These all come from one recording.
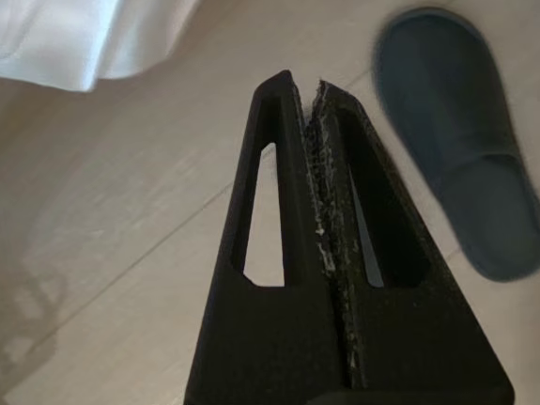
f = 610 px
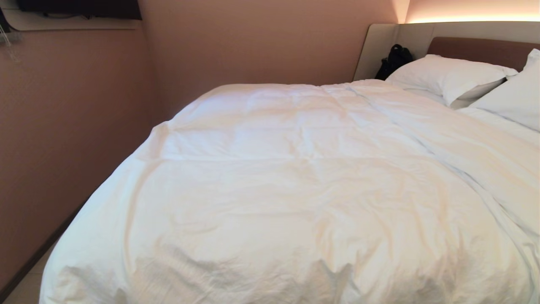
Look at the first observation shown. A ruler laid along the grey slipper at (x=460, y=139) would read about 292 mm.
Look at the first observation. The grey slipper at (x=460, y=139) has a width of 99 mm.
